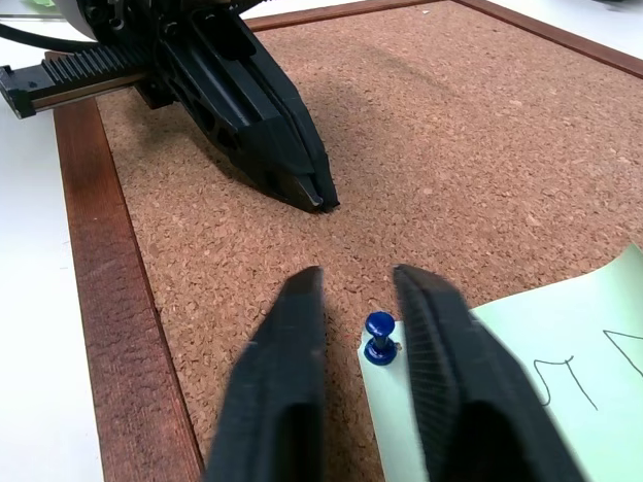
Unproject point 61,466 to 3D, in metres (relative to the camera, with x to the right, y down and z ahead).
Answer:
(-0.055, 0.048, 0.085)

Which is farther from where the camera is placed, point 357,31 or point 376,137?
point 357,31

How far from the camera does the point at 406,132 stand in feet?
0.566

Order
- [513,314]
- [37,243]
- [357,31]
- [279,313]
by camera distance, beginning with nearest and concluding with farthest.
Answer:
[279,313], [513,314], [37,243], [357,31]

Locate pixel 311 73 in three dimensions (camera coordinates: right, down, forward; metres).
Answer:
(-0.005, -0.087, 0.212)

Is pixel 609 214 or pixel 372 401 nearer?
pixel 372 401

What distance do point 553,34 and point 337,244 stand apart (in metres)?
0.231

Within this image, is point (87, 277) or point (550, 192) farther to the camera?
point (550, 192)

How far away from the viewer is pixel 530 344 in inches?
4.05

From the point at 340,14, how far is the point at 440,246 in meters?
0.216

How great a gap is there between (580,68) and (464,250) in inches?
6.70

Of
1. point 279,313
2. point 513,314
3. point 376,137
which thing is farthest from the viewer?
point 376,137

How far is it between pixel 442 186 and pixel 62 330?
12.8 centimetres

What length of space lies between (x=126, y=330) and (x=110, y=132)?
104mm

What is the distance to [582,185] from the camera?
0.149 m

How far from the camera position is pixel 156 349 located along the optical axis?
0.099 meters

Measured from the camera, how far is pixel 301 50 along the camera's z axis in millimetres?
232

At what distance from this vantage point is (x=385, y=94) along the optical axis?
19.7 cm

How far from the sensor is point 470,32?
25.8 centimetres

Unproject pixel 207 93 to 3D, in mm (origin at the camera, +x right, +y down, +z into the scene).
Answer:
(-36, -46, 126)

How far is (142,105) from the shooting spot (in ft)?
0.611

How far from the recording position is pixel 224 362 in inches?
3.89

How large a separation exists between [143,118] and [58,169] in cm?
4.2
